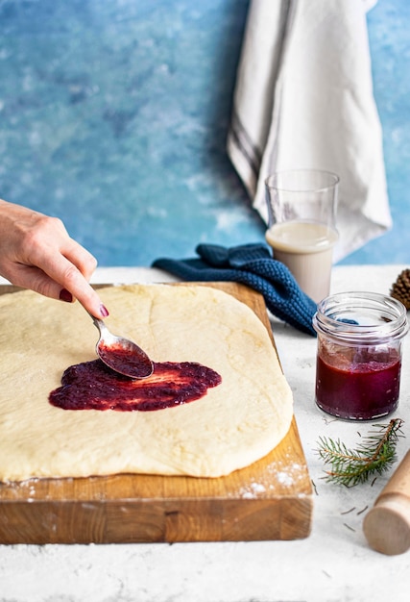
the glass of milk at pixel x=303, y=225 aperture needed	7.6 centimeters.
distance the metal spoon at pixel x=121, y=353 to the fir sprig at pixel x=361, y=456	24.3 centimeters.
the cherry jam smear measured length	14.9 centimeters.
